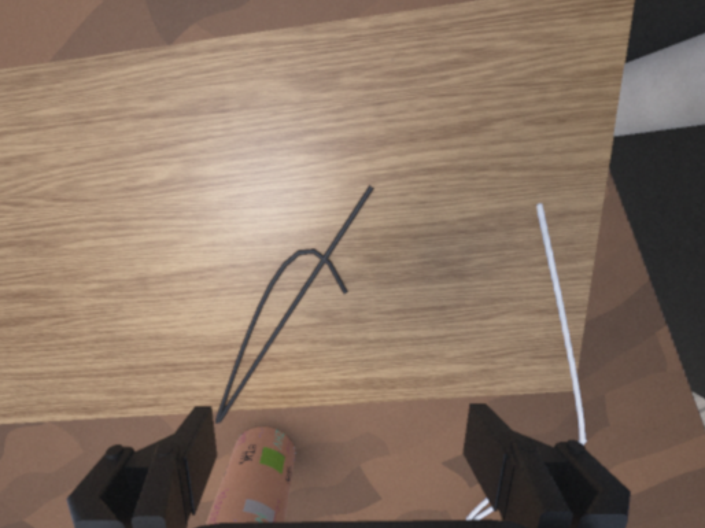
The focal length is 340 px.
Operator check: the surface at (213, 264) left or right of TCP?
(A) left
(B) right
Answer: A
Operator check: the surface at (0, 24) left or right of TCP?
(A) right
(B) left
Answer: B
Operator check: the surface at (402, 2) left or right of TCP?
(A) left
(B) right
Answer: B
Determine the vertical component, in the gripper camera image, of the surface at (402, 2)'s offset from the gripper's pointing line.
(A) 19.2 centimeters up
(B) 19.2 centimeters down
Answer: A
Determine if the end effector, advanced 20 centimeters along its pointing direction, would still be short of the surface at (213, 264).
(A) Yes
(B) No
Answer: B
What's the remaining forward stroke to the surface at (0, 24)?
(A) 27.7 centimeters
(B) 13.7 centimeters
Answer: B
Given the wrist camera frame, should the end effector be moved up or down to point directly at the surface at (213, 264)?
(A) down
(B) up
Answer: B
